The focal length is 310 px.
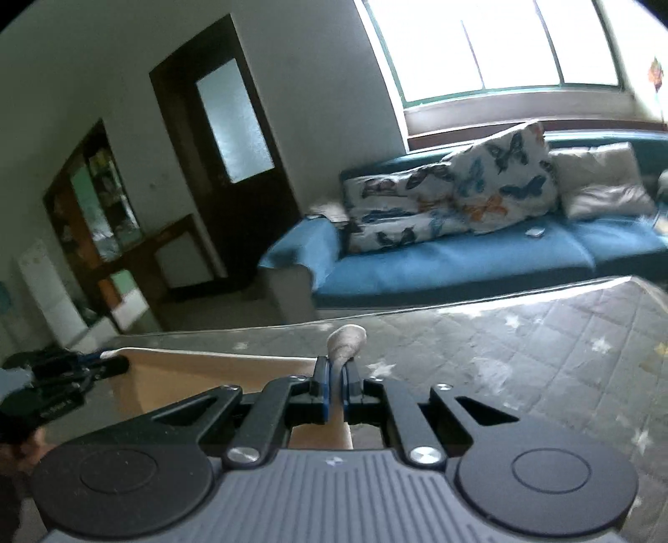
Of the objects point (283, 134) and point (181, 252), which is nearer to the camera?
point (283, 134)

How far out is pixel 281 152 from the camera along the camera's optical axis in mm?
1842

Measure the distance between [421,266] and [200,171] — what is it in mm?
1964

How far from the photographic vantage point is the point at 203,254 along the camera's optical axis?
244.6 centimetres

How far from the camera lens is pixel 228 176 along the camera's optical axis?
241.2 centimetres

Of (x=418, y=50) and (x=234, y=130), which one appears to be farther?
(x=234, y=130)

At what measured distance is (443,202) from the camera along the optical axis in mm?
1419

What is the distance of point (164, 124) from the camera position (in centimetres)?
192.7

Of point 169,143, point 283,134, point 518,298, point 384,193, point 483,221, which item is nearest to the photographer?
point 518,298

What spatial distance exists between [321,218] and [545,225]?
3.519ft

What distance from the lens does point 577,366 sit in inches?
8.63

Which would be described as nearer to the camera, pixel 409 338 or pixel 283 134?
pixel 409 338

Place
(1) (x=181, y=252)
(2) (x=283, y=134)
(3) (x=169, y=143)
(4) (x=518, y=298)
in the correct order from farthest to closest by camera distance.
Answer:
1. (1) (x=181, y=252)
2. (3) (x=169, y=143)
3. (2) (x=283, y=134)
4. (4) (x=518, y=298)

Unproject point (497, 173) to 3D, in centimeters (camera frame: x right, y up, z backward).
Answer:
(79.1, 56.4, -128.2)

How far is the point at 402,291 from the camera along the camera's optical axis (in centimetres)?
109.5

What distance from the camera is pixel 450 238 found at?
1316 mm

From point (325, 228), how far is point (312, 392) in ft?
4.515

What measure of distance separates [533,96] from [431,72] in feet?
2.621

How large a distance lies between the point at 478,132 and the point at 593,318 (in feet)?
5.893

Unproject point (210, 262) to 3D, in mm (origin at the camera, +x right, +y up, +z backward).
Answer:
(-1042, 225, -2472)

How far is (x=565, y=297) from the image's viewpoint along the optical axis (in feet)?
0.994

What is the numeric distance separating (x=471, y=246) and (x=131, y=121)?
2755 millimetres

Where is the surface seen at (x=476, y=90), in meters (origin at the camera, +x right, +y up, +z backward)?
(1.072, 1.507, -1.820)
